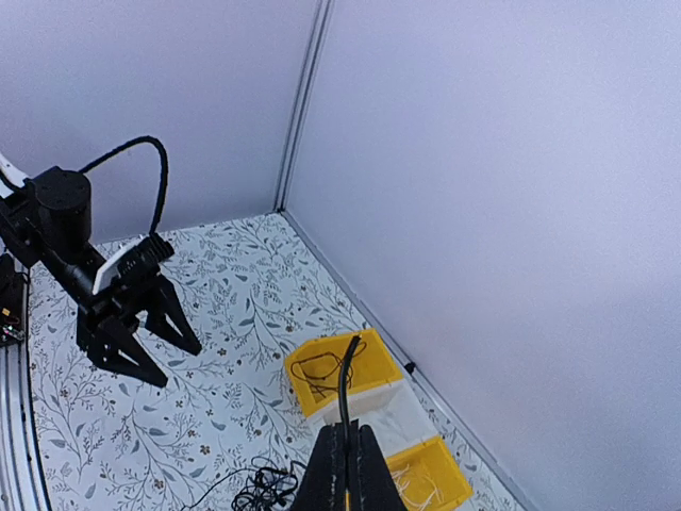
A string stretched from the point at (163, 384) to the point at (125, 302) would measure 8.7 centimeters.
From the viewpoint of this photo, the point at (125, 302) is 30.6 centimeters away.
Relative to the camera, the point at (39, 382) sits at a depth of 45.8 centimeters.
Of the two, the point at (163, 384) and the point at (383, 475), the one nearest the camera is the point at (383, 475).
